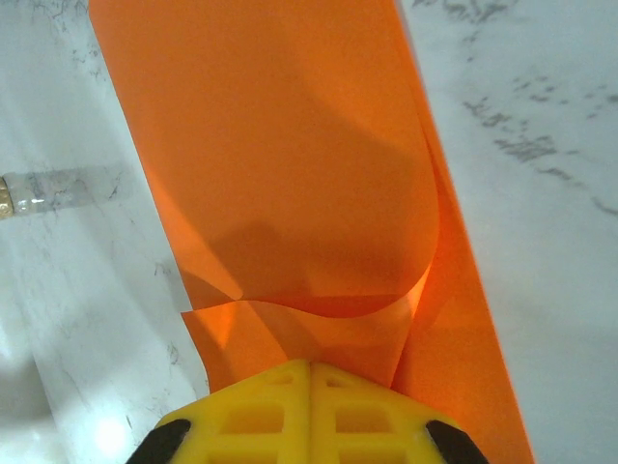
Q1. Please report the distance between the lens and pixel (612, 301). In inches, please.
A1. about 1.9 inches

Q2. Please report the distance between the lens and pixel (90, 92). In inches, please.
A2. about 5.8 inches

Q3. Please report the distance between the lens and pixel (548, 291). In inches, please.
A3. about 2.1 inches

